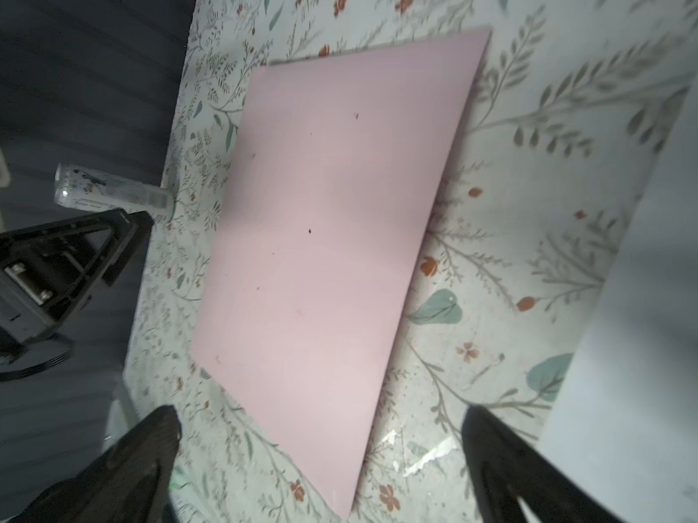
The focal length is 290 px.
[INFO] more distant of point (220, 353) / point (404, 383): point (220, 353)
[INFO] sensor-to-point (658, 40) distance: 5.2 inches
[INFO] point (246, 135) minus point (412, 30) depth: 3.5 inches
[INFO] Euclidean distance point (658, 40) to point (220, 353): 14.5 inches
